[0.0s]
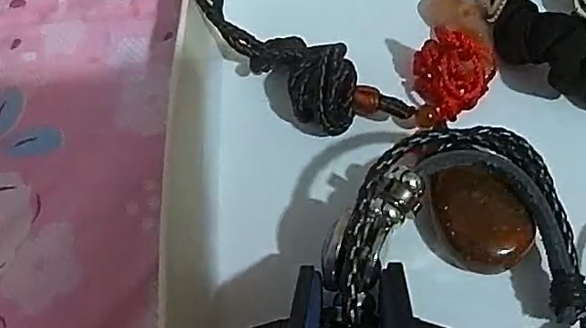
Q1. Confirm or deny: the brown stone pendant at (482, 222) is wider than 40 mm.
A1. no

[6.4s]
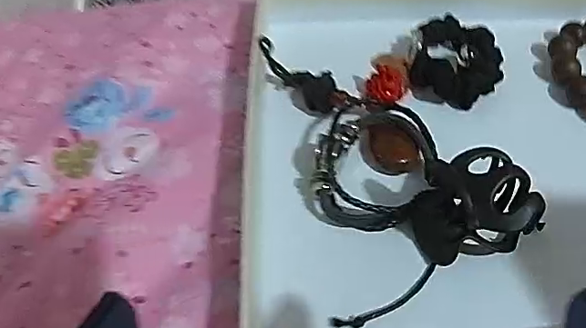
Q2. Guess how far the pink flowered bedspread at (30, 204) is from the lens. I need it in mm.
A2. 247 mm

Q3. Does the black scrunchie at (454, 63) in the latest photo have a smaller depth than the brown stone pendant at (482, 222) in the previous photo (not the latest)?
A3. no

